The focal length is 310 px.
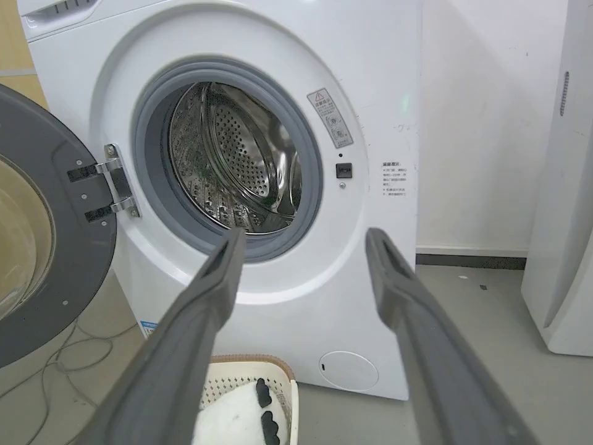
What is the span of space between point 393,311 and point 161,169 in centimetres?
56.7

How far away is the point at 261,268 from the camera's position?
1.814 feet

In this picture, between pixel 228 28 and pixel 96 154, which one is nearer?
pixel 228 28

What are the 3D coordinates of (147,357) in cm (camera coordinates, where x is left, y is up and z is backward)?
(3.2, -2.9, -6.5)

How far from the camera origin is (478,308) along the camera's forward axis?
2.610ft

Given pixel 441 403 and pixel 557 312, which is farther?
pixel 557 312

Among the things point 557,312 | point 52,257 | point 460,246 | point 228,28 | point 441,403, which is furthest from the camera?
point 460,246

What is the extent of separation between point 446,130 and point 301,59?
585 mm

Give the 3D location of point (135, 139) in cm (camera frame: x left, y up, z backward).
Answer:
(27.0, 14.0, -50.9)

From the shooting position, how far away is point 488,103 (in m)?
0.745

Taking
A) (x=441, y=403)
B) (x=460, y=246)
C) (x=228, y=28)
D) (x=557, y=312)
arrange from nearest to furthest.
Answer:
(x=441, y=403) → (x=228, y=28) → (x=557, y=312) → (x=460, y=246)

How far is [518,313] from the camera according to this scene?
757 mm

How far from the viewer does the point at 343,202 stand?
0.448 metres

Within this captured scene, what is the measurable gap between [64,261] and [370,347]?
0.546m

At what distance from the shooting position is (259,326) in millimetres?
593

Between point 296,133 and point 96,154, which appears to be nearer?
point 296,133

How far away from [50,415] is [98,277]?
417 millimetres

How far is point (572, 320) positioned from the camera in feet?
1.886

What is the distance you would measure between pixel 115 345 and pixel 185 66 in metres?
0.800

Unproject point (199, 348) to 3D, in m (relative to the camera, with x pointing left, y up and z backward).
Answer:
(0.023, -0.030, -0.073)

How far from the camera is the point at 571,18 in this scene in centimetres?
48.8

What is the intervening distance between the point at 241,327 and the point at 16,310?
372 millimetres

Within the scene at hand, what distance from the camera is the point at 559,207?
0.575 metres
